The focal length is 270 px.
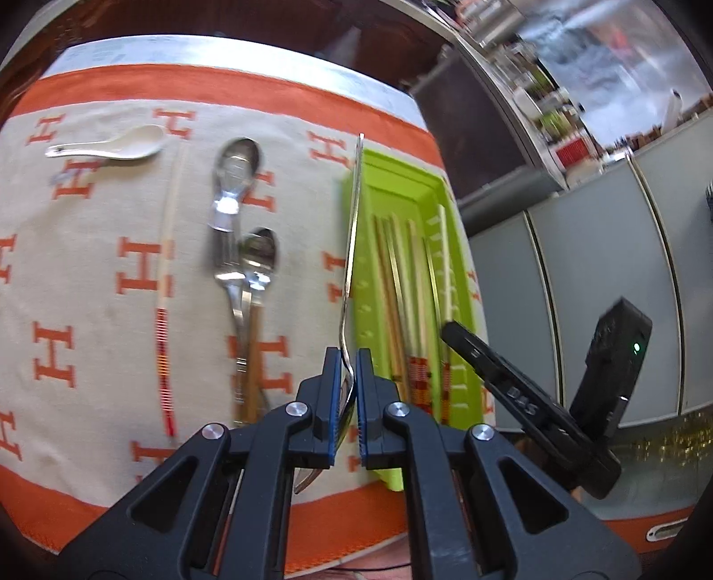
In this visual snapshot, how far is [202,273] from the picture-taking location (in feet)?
0.60

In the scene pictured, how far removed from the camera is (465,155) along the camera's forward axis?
704mm

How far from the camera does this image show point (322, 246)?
24.1 cm

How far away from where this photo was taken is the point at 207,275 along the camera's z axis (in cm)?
18.5

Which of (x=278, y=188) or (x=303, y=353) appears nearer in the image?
(x=303, y=353)

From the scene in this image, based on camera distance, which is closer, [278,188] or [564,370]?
[278,188]

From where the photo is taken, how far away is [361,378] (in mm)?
102

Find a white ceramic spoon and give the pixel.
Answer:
(115, 145)

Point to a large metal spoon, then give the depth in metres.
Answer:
(234,178), 0.215 metres

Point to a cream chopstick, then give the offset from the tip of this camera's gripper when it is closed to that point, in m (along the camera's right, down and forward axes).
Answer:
(166, 250), offset (-0.137, -0.057, 0.043)

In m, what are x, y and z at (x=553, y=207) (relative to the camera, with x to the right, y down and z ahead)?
(0.487, -0.175, 0.505)

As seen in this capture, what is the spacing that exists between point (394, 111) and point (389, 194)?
7.63 inches

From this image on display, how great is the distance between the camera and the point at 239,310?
0.19 m

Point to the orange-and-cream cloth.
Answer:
[89, 312]

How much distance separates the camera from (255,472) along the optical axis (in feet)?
0.17

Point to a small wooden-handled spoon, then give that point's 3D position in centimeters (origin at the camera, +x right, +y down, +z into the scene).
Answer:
(260, 254), at (-6.8, -2.0, 20.1)

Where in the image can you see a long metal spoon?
[352, 232]

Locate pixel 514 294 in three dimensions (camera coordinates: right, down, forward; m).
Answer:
(0.413, 0.035, 0.598)

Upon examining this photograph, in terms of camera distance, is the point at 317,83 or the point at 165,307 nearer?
the point at 165,307

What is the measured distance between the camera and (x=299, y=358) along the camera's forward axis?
0.20m

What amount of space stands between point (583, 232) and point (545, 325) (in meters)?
0.23

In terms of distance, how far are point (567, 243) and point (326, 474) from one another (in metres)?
0.64

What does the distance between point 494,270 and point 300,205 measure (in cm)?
59.6
